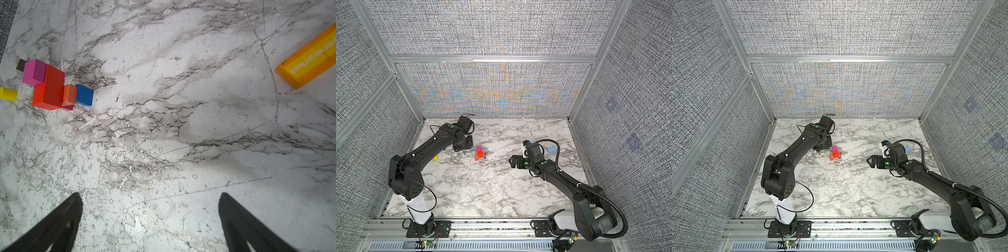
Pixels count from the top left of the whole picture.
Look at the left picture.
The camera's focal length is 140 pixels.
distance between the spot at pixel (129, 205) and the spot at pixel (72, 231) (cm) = 13.0
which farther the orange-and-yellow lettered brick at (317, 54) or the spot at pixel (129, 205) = spot at pixel (129, 205)
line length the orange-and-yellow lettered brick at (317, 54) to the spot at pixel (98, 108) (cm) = 28.4
